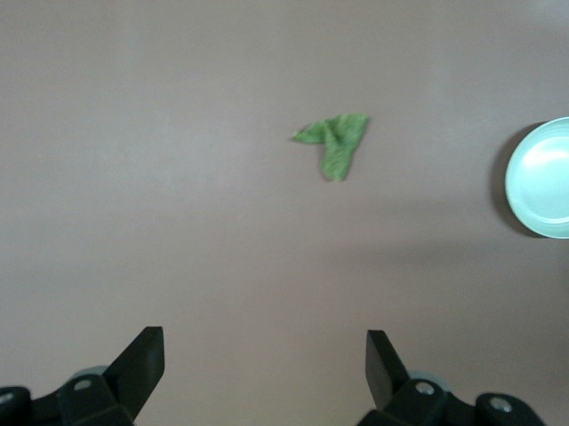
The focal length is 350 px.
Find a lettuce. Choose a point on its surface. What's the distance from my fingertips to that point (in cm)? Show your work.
Where the fingertips would meet: at (265, 346), depth ≈ 16.4 cm
Lettuce: at (334, 142), depth ≈ 57.0 cm
Forward = object depth − fingertip depth = 57.0 − 16.4 = 40.6 cm
Right of the fingertips ≈ 8.9 cm
Down from the fingertips ≈ -18.5 cm
Straight-line distance = √(forward² + right² + down²) = √(40.6² + 8.9² + (-18.5)²) = 45.5 cm
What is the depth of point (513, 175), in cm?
56.6
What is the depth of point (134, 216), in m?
0.614
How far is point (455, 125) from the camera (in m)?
0.577
